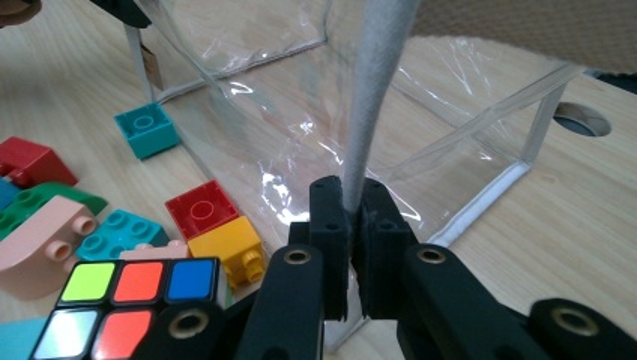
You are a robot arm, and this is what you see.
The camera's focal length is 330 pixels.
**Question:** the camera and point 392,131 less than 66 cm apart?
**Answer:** yes

